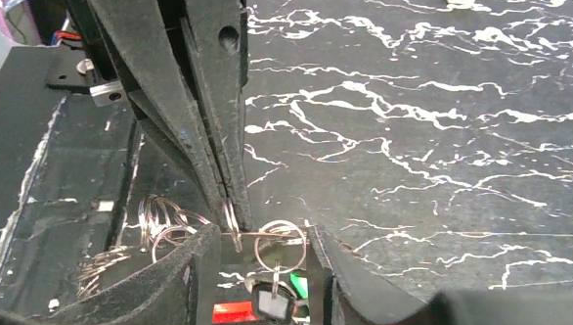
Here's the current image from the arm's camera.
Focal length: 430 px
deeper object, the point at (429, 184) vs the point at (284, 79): The point at (284, 79).
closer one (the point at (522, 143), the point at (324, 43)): The point at (522, 143).
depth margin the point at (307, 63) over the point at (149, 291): 335 millimetres.
